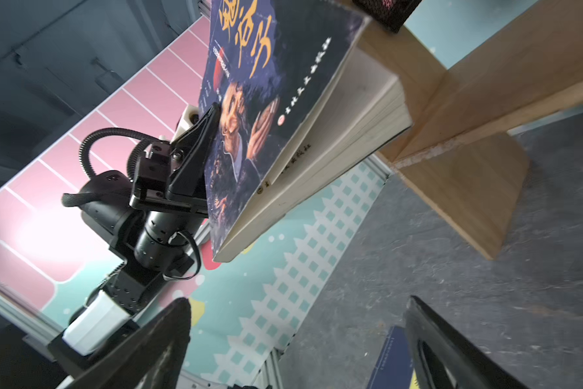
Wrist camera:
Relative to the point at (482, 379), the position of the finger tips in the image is higher.
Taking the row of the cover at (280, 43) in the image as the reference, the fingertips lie below it.
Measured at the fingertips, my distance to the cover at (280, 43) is 127 millimeters.
